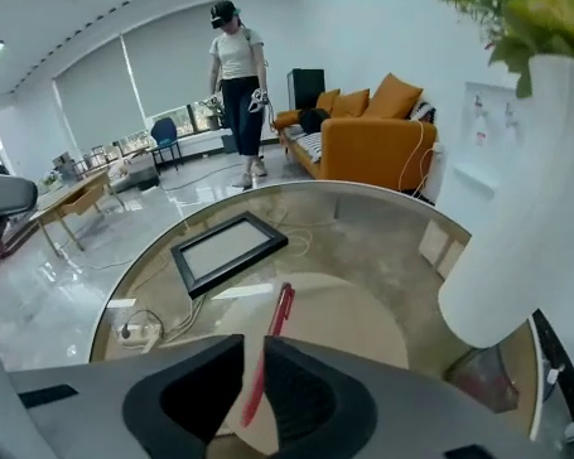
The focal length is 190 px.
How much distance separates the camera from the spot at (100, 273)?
83 cm.
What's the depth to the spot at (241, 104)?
138 cm.
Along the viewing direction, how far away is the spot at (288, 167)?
195 cm.
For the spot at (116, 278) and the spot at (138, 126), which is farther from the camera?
The spot at (138, 126).
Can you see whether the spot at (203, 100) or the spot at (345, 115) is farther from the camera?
The spot at (203, 100).
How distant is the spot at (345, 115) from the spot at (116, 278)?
198 cm.
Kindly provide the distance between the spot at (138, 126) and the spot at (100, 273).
301 cm.
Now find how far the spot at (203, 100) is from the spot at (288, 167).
202 cm.
